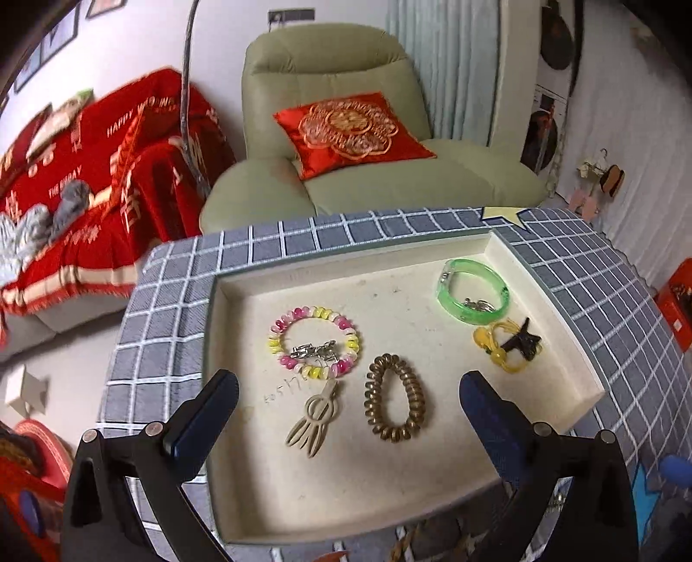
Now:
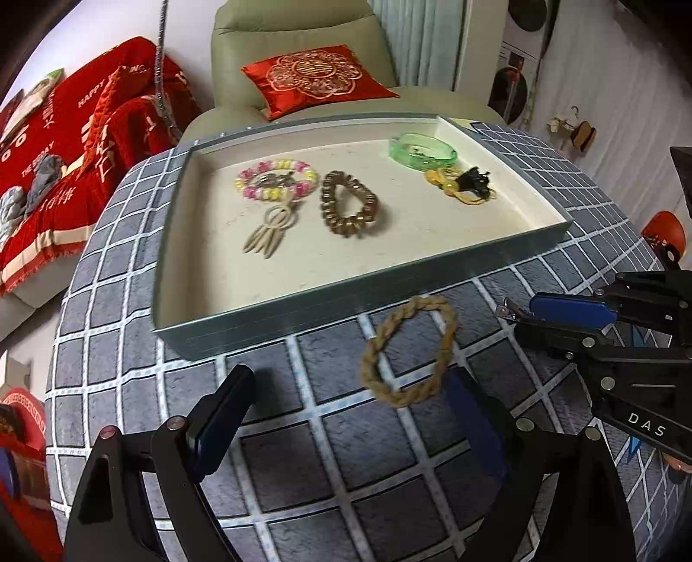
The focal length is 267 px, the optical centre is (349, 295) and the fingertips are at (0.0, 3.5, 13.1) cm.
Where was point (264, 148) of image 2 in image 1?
[299, 276]
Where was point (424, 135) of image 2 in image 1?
[473, 262]
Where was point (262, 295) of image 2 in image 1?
[308, 498]
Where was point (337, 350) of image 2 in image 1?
[372, 548]
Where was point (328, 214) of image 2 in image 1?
[374, 417]
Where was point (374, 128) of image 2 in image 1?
[419, 251]
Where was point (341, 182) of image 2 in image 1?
[389, 367]
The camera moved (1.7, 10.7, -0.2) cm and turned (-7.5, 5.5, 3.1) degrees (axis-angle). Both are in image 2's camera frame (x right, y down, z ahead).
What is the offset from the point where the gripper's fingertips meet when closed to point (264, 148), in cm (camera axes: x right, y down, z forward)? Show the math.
Same point in image 1: (299, 276)
Lens distortion: too large to triangulate
Estimated depth ≈ 23.3 cm
Right of the camera ≈ -8.6 cm
Down from the camera ≈ -15.0 cm
Offset = (right, down, depth) − fingertips = (-8.6, -15.0, 23.3) − (0.0, 3.5, 13.1) = (-8.6, -18.5, 10.2) cm
Would closing now pinch that exact spot? no
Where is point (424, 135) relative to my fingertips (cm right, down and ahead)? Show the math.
Same point in image 1: (473, 262)
Lens distortion: too large to triangulate
Estimated depth ≈ 25.2 cm
Right of the camera ≈ 8.5 cm
Down from the camera ≈ -17.9 cm
Offset = (right, down, depth) − fingertips = (8.5, -17.9, 25.2) − (0.0, 3.5, 13.1) = (8.5, -21.4, 12.1) cm
Would closing now pinch that exact spot? no
